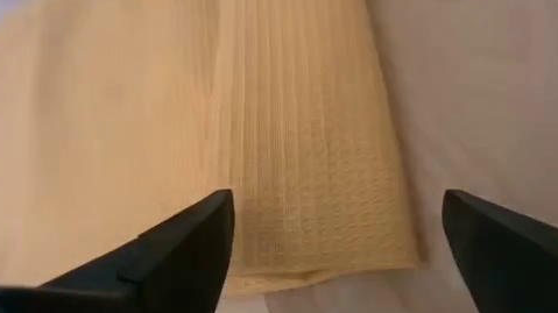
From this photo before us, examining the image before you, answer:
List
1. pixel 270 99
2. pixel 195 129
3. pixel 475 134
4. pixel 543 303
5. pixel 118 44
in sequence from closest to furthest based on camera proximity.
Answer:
pixel 543 303, pixel 475 134, pixel 270 99, pixel 195 129, pixel 118 44

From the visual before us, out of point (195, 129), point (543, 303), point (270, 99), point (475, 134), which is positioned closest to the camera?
point (543, 303)

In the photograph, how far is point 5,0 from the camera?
1.168ft

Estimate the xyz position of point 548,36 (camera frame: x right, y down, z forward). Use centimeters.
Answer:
(9.1, -4.0, 11.9)

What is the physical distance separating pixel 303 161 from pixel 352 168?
18mm

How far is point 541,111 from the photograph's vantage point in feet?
0.377

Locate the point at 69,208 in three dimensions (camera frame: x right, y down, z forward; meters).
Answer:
(-0.119, 0.030, 0.223)

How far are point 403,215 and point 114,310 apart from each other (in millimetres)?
97

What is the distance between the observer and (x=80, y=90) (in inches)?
9.77

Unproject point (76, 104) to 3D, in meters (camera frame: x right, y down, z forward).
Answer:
(-0.128, -0.033, 0.247)

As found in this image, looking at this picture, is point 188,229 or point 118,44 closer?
point 188,229

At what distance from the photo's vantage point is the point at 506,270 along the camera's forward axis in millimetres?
78

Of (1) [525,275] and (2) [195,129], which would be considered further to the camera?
(2) [195,129]

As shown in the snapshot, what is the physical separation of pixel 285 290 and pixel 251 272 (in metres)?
0.018

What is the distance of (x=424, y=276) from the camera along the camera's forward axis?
12.1cm

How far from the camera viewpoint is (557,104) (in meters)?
0.113

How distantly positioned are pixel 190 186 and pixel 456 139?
0.384ft

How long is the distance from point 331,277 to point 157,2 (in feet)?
0.624

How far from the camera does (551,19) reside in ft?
0.393

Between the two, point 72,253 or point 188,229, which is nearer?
point 188,229

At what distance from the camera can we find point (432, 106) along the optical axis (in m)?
0.133

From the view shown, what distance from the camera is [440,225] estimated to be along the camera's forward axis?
0.122 meters

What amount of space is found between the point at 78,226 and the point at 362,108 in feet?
0.556
